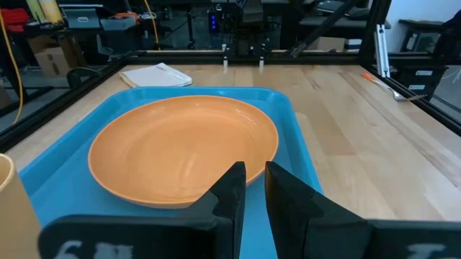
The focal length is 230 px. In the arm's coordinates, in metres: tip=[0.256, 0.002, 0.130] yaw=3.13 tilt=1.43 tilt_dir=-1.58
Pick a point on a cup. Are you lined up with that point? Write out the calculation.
Cup: at (19, 226)
Spot straight below the gripper: below the picture
Error right in the picture ≈ -0.154 m
Error up in the picture ≈ 0.020 m
Picture right, in the arm's axes = (cos(yaw), sin(yaw)) = (cos(3.13), sin(3.13)) = (-1.000, 0.012)
Picture up, in the arm's axes = (-sin(yaw), cos(yaw)) = (-0.012, -1.000)
Move = error right · picture right + error up · picture up = -0.154 · (-1.000, 0.012) + 0.020 · (-0.012, -1.000) = (0.154, -0.022) m
New position = tip + move = (0.256, 0.002) + (0.154, -0.022) = (0.410, -0.020) m
Length of the move = √(0.154² + (-0.022)²) = 0.156 m
Lined up (within 0.02 m)? 0.156 ≥ 0.02, so no
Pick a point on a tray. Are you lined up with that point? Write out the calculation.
Tray: at (63, 189)
Spot straight below the gripper: below the picture
Error right in the picture ≈ -0.220 m
Error up in the picture ≈ 0.129 m
Picture right, in the arm's axes = (cos(yaw), sin(yaw)) = (cos(3.13), sin(3.13)) = (-1.000, 0.012)
Picture up, in the arm's axes = (-sin(yaw), cos(yaw)) = (-0.012, -1.000)
Move = error right · picture right + error up · picture up = -0.220 · (-1.000, 0.012) + 0.129 · (-0.012, -1.000) = (0.218, -0.132) m
New position = tip + move = (0.256, 0.002) + (0.218, -0.132) = (0.474, -0.130) m
Length of the move = √(0.218² + (-0.132)²) = 0.255 m
Lined up (within 0.02 m)? 0.255 ≥ 0.02, so no
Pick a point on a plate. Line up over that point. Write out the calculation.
Plate: at (163, 151)
Spot straight below the gripper: below the picture
Error right in the picture ≈ -0.112 m
Error up in the picture ≈ 0.204 m
Picture right, in the arm's axes = (cos(yaw), sin(yaw)) = (cos(3.13), sin(3.13)) = (-1.000, 0.012)
Picture up, in the arm's axes = (-sin(yaw), cos(yaw)) = (-0.012, -1.000)
Move = error right · picture right + error up · picture up = -0.112 · (-1.000, 0.012) + 0.204 · (-0.012, -1.000) = (0.110, -0.205) m
New position = tip + move = (0.256, 0.002) + (0.110, -0.205) = (0.366, -0.203) m
Length of the move = √(0.110² + (-0.205)²) = 0.233 m
Already lined up (within 0.02 m)? 0.233 ≥ 0.02, so no
